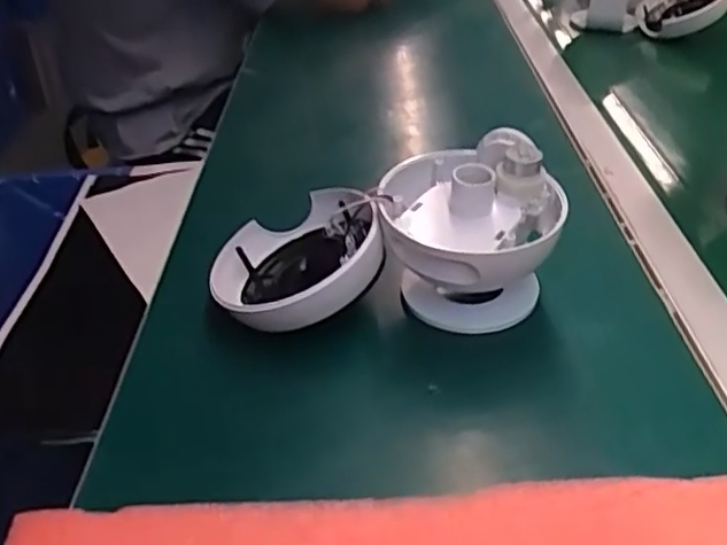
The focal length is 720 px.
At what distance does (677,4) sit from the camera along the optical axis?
2.930 feet

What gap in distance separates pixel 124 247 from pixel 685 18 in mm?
753

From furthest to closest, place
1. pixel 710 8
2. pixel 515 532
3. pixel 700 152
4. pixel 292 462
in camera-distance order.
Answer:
pixel 700 152 → pixel 710 8 → pixel 292 462 → pixel 515 532

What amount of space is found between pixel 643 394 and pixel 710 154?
63.3cm

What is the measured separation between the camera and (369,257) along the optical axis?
443mm

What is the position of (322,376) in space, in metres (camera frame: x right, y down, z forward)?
(-0.026, 0.065, 0.454)

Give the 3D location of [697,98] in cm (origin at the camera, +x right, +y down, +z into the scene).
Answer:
(44.6, -23.3, 93.7)

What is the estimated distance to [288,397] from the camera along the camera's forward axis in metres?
0.448

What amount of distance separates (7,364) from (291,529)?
472mm

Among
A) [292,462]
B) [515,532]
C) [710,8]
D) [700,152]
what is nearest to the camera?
[515,532]

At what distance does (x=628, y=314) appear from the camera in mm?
482

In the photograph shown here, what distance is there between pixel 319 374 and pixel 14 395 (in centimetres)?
34.7

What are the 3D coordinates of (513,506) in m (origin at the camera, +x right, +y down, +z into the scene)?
(0.070, 0.109, 0.338)

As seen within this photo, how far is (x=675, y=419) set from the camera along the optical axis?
1.521 ft

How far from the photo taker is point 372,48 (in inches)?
37.90

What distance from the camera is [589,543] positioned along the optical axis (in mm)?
322

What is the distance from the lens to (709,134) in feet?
3.152

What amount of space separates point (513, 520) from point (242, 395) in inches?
7.56

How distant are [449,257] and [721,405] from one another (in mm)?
208

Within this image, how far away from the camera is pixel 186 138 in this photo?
1.155 metres

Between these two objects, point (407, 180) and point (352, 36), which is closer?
point (407, 180)

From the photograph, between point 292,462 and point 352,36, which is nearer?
point 292,462

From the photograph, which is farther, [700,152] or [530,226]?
[700,152]
